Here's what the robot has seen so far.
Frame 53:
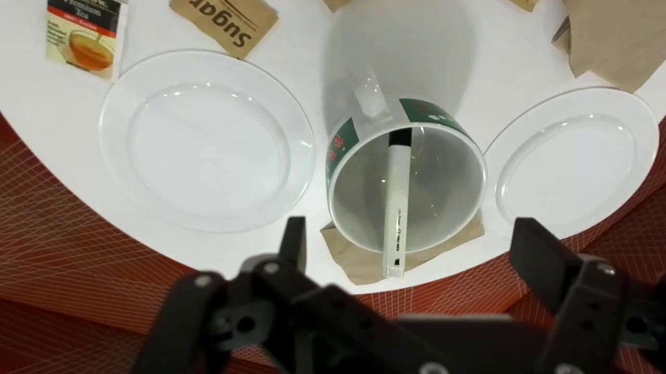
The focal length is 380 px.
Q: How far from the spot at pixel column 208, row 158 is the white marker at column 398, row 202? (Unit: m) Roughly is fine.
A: 0.18 m
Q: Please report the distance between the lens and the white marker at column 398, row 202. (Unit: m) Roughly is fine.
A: 0.29 m
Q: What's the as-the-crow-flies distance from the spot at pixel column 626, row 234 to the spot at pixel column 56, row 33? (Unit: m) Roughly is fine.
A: 1.02 m
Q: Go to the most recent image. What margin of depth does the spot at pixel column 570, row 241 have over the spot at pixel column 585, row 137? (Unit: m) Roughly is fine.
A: 0.50 m
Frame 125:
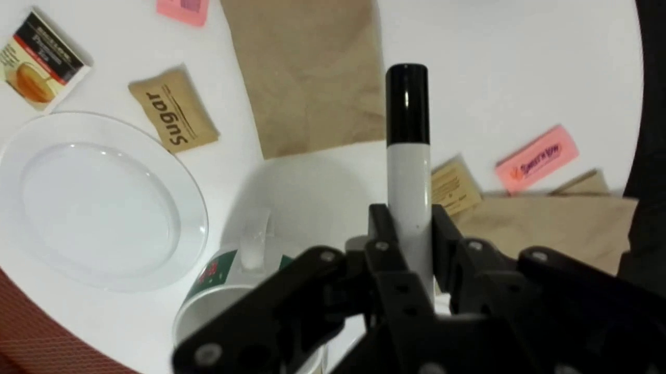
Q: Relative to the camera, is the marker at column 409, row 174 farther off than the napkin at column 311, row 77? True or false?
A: False
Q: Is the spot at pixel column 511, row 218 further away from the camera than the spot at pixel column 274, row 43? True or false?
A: True
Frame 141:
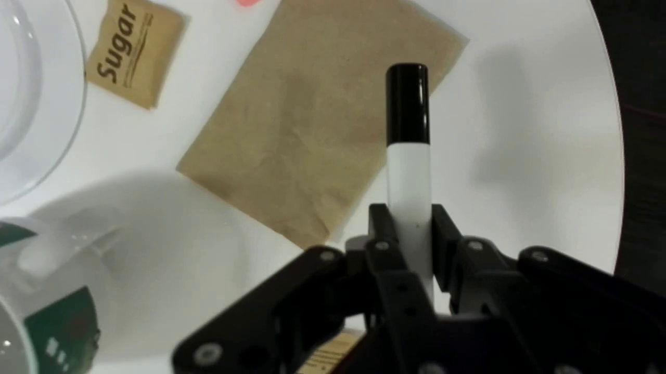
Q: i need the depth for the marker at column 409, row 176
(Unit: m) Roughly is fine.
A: 0.15 m
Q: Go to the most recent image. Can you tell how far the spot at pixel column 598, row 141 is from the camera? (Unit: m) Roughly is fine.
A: 0.24 m
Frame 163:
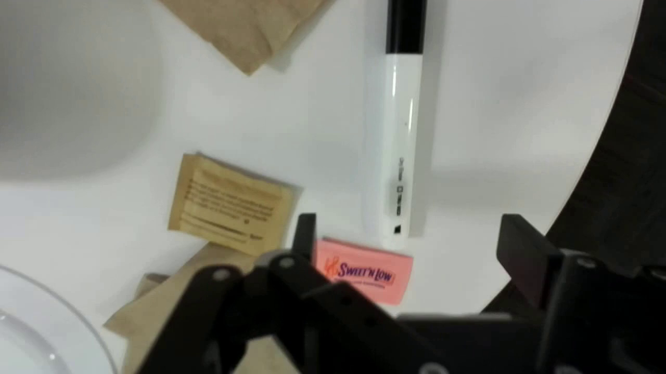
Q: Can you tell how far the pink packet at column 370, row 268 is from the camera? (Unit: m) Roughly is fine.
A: 0.23 m
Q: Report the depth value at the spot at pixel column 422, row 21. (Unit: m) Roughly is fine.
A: 0.18 m
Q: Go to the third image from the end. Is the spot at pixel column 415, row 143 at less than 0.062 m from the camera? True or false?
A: False
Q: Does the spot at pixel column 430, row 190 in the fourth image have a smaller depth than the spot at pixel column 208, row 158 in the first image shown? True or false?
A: True
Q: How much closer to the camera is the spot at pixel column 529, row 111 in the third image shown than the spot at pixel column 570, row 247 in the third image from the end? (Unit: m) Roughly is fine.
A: 0.12 m
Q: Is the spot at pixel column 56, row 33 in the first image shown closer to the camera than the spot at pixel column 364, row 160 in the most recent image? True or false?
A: False
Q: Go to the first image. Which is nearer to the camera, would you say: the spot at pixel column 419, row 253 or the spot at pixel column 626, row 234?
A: The spot at pixel column 419, row 253
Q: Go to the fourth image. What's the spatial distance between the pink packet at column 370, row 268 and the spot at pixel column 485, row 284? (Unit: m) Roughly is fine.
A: 0.08 m
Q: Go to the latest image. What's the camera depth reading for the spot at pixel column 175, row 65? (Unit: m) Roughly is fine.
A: 0.19 m
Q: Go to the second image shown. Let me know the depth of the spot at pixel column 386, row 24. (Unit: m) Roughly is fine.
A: 0.27 m
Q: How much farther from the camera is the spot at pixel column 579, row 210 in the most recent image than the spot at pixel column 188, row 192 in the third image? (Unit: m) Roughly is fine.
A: 0.79 m
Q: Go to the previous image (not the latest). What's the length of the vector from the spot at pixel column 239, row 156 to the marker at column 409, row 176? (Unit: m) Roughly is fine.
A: 0.12 m
